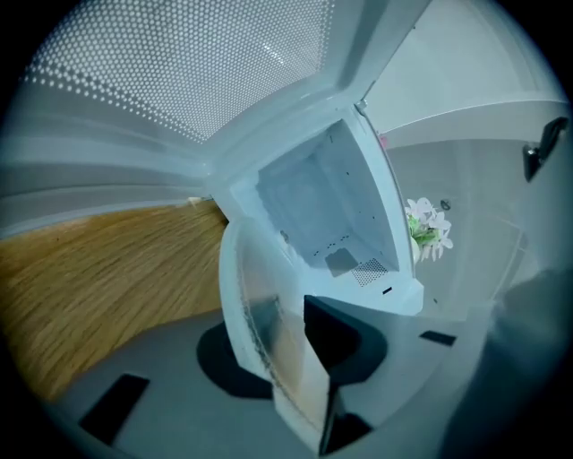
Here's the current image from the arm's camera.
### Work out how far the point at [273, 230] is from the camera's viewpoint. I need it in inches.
About 11.3 inches.

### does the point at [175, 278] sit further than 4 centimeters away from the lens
Yes.

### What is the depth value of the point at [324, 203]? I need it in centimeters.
About 40.6 centimeters.

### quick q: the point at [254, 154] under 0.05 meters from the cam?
No.

